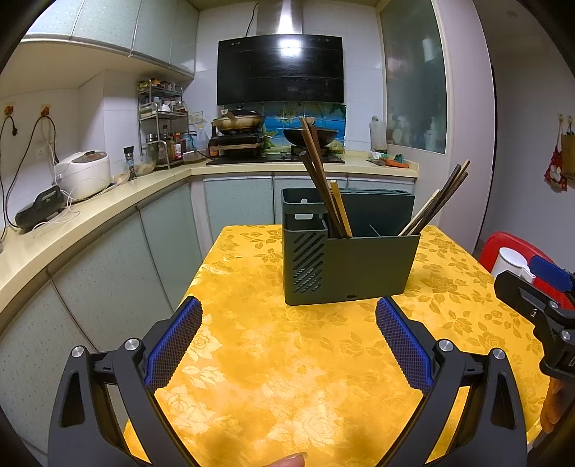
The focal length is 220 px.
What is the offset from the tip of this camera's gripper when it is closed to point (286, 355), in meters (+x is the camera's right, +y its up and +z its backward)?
(-0.001, -0.112, -0.122)

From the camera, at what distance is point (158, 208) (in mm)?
795

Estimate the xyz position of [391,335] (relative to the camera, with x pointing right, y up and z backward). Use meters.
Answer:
(0.049, -0.046, -0.090)

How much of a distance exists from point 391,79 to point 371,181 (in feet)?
2.868

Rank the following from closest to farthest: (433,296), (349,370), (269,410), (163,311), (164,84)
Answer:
(269,410)
(349,370)
(433,296)
(163,311)
(164,84)

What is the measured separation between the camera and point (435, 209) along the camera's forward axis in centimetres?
28.2

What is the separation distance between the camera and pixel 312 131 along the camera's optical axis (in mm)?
273

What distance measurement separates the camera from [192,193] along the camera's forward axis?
3.611 feet

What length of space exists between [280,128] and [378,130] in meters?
0.696

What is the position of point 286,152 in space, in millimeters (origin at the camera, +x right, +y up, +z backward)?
(-4, 603, -1461)

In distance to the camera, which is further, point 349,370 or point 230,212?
point 230,212

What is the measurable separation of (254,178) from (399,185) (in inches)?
29.49

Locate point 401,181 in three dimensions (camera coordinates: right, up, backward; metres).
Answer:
(0.597, 0.301, -1.026)

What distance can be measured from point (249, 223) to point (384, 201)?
92.7 cm

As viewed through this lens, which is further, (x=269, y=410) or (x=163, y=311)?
(x=163, y=311)

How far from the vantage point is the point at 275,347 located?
263 mm

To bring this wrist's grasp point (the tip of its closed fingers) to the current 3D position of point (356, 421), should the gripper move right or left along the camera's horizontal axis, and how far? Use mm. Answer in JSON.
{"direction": "right", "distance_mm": 72}

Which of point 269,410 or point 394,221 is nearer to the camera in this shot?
point 269,410

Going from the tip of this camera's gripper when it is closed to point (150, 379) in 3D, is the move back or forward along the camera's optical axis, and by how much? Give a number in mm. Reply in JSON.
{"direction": "back", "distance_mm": 76}

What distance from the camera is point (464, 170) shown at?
0.811 feet

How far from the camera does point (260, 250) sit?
1.617 ft

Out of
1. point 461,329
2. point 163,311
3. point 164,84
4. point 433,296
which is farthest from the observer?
point 164,84

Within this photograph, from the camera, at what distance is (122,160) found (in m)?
0.909

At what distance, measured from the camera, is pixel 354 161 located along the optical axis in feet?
3.883

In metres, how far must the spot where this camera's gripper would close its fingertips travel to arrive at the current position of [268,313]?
0.209

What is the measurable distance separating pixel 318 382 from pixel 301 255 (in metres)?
0.166

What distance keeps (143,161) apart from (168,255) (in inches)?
27.23
